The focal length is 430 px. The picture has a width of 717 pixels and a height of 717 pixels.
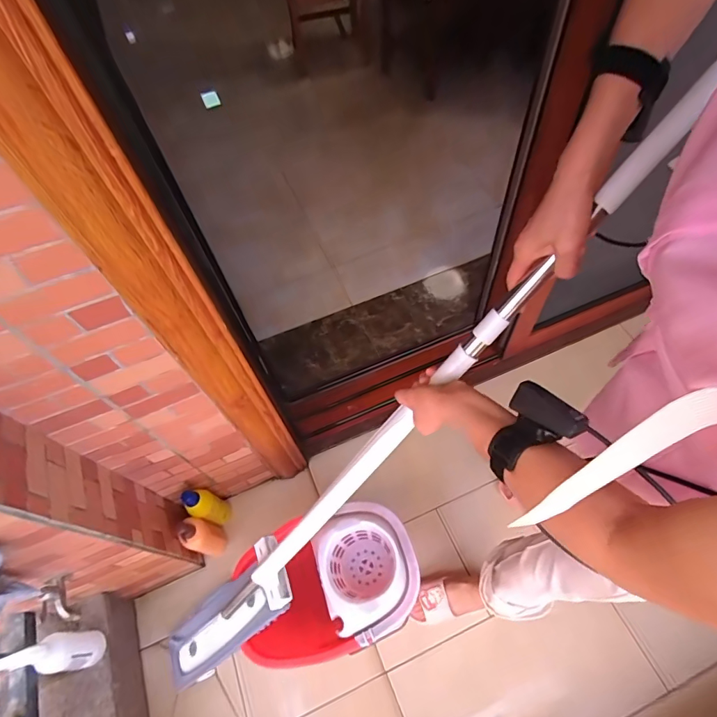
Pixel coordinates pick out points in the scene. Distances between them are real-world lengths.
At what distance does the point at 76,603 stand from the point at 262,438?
587 millimetres

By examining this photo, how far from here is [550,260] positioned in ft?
1.609

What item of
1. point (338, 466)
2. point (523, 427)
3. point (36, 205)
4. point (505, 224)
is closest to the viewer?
point (523, 427)

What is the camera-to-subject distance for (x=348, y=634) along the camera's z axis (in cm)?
86.6

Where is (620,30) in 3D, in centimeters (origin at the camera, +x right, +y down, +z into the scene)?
(23.1, -28.7, 38.0)

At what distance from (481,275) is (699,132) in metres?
1.496

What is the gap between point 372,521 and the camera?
935 mm

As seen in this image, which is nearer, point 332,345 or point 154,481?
point 154,481

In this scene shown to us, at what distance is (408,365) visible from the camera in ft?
4.943

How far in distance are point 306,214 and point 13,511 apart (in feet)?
5.469

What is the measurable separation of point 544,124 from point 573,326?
0.773m

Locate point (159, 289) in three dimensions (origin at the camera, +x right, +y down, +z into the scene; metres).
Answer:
(-0.272, -0.095, 0.602)

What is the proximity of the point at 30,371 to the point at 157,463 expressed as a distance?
1.384 feet

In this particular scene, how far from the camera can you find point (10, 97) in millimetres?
384

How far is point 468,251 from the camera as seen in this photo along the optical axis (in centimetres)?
194.3

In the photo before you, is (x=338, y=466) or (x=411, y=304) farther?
(x=411, y=304)

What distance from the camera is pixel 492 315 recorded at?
529 mm

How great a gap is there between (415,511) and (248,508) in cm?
53.3

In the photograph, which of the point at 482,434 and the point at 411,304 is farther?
the point at 411,304

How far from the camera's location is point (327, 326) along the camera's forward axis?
1.655 m

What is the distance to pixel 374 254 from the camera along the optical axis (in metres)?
1.892

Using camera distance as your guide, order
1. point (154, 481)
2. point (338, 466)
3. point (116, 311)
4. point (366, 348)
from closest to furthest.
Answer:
point (116, 311)
point (154, 481)
point (338, 466)
point (366, 348)

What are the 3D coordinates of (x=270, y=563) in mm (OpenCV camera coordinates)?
(-159, 373, 775)
